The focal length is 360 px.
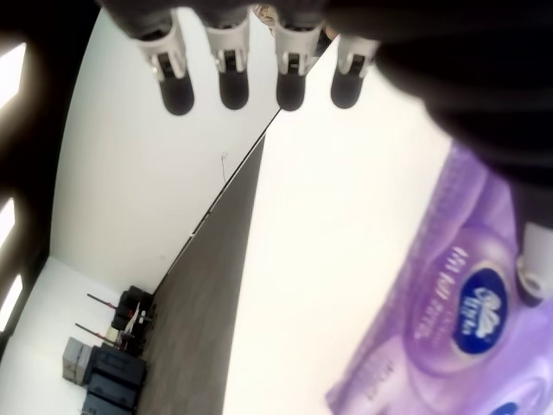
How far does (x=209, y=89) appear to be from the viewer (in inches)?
124.60

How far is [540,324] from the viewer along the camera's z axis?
0.063 metres

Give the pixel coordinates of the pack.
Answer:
(449,328)
